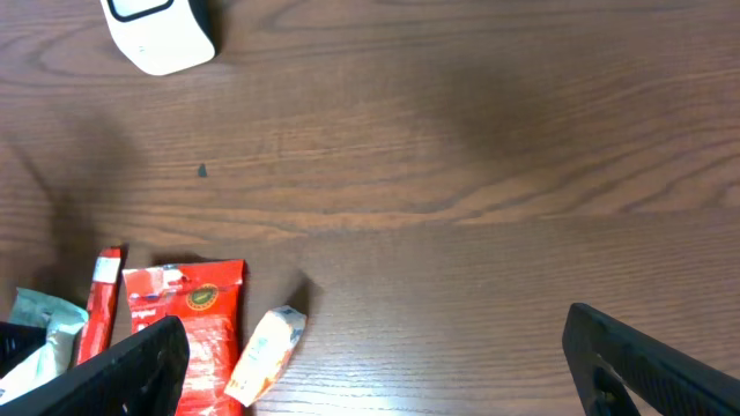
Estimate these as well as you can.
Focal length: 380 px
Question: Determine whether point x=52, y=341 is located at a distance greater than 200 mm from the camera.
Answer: Yes.

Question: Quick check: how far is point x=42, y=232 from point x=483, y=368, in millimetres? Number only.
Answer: 485

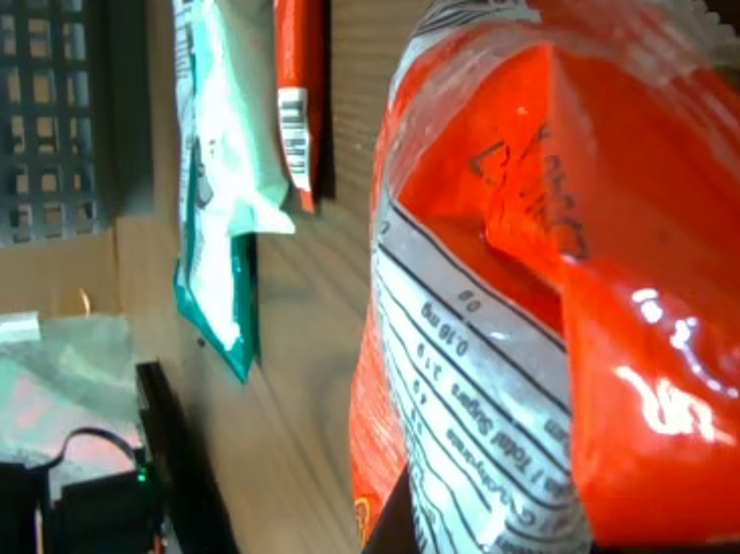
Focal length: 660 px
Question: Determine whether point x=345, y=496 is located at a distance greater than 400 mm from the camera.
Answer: No.

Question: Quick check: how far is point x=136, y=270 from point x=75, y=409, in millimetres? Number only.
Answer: 385

